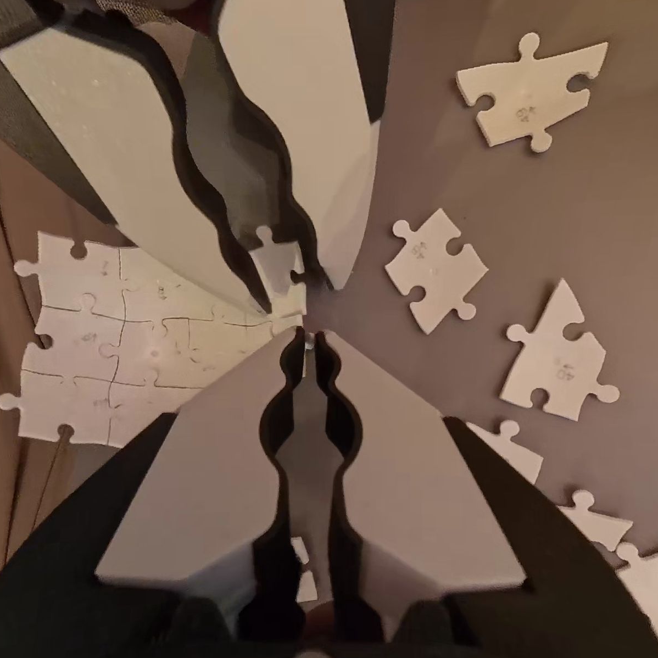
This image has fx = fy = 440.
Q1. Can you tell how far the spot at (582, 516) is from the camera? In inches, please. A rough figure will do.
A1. 5 inches

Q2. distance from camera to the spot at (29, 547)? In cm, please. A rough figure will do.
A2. 6 centimeters

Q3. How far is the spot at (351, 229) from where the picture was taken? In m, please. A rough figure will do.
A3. 0.13 meters

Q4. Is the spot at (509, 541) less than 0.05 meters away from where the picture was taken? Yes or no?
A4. no

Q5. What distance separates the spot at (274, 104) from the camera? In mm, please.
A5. 106 millimeters

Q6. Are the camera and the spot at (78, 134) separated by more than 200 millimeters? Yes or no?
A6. no

